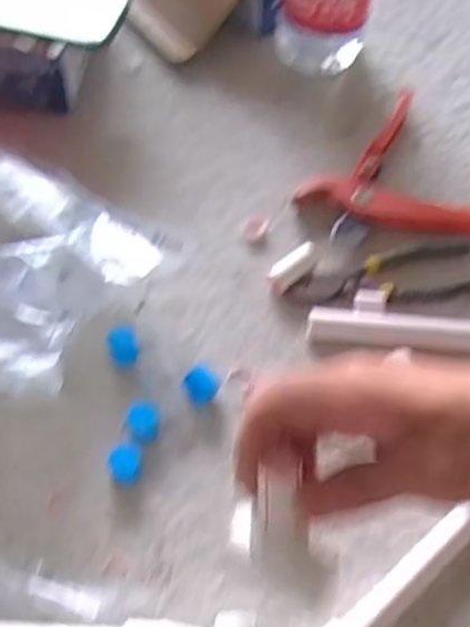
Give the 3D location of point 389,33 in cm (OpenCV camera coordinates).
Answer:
(16.3, -29.4, 79.3)

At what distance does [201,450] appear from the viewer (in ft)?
1.742

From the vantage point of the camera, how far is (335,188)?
25.27 inches

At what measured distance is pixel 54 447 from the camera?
1.727 ft

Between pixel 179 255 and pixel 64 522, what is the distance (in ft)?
0.702

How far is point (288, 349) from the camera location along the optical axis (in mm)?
590

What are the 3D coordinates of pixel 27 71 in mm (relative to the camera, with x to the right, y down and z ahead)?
(-187, -217, 673)

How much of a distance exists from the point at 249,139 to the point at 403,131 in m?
0.144

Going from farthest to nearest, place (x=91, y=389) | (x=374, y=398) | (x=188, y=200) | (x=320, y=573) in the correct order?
(x=188, y=200) → (x=91, y=389) → (x=320, y=573) → (x=374, y=398)

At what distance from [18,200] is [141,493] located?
0.249 m

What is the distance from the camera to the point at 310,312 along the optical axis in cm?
58.1

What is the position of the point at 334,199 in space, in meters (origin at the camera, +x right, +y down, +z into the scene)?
(0.085, -0.098, 0.641)

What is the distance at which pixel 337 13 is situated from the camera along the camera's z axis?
69.1cm

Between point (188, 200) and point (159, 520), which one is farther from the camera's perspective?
point (188, 200)

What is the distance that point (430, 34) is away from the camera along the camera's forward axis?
79.0cm

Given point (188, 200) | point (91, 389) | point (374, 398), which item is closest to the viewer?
point (374, 398)

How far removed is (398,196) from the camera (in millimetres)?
645

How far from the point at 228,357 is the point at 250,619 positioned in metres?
0.208

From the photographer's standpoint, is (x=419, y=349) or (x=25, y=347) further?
(x=419, y=349)

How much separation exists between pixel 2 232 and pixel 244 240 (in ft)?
0.650

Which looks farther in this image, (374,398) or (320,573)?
(320,573)

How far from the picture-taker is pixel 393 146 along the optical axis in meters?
0.683

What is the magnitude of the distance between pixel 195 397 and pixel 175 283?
11.6 cm
